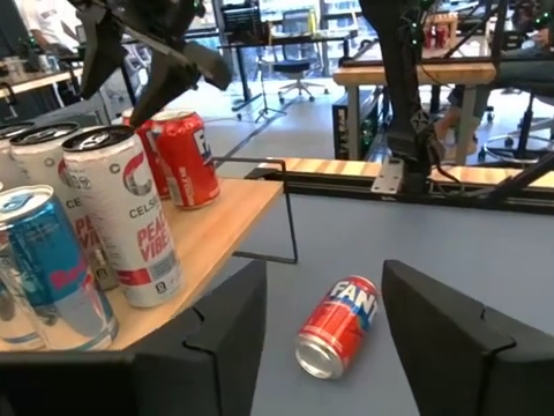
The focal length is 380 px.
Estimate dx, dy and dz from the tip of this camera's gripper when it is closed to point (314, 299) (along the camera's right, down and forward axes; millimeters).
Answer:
(38, 107, 408)

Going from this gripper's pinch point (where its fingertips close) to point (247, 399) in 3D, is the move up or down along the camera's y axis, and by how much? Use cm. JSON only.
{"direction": "down", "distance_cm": 2.2}

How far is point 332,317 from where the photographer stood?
408 mm

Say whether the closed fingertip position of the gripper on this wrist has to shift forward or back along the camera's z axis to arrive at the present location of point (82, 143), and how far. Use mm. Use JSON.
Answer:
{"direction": "forward", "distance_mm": 169}

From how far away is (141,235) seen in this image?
11.80 inches

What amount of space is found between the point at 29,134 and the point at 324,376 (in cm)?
36.6

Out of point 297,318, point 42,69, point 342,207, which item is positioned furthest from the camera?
point 42,69

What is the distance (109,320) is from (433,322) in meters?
0.290

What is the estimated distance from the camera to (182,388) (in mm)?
47

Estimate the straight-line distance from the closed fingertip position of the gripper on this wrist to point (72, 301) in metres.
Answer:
0.230

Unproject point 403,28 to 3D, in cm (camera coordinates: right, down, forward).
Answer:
(19.3, -27.4, 56.3)

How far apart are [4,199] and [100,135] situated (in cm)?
7.7

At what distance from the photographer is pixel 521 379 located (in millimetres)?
50

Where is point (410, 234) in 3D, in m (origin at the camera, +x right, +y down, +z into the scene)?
(0.223, 0.044, 0.617)

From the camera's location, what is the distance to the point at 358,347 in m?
0.414

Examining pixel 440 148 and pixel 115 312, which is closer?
pixel 115 312

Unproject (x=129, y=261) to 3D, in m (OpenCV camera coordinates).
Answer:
(-0.119, 0.044, 0.307)

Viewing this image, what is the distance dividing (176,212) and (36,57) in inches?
103.58

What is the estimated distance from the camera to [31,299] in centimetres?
25.4

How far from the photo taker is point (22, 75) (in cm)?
238.0

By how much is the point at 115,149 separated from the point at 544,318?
0.498m

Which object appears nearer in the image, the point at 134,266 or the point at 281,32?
the point at 134,266

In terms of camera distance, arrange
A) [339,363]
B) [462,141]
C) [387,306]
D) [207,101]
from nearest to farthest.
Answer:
[387,306] < [339,363] < [462,141] < [207,101]

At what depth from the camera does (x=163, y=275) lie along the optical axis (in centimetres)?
32.6

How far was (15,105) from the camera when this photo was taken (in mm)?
2275

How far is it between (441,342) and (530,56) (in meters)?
2.164

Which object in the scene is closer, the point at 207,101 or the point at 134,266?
the point at 134,266
